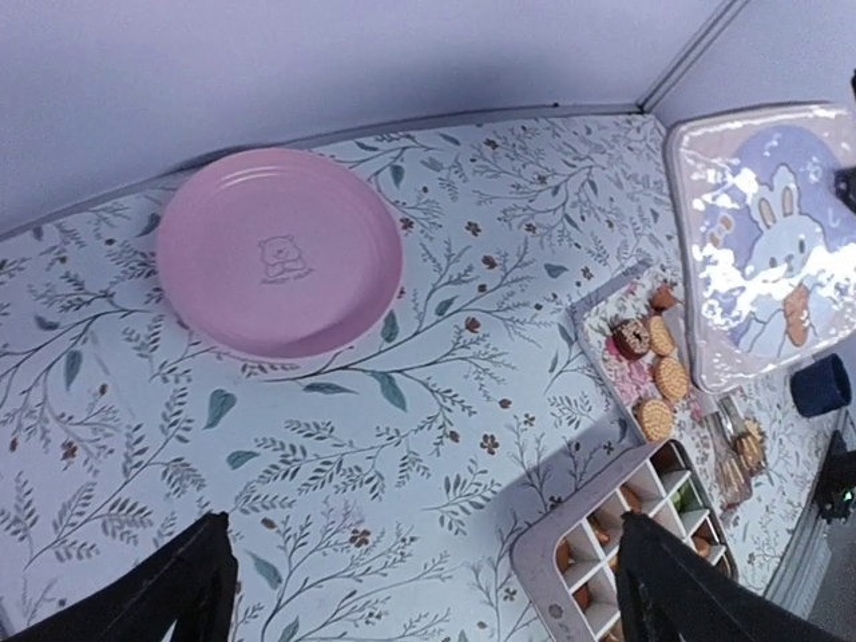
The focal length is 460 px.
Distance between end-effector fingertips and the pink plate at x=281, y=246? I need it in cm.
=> 30.9cm
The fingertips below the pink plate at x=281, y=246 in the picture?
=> yes
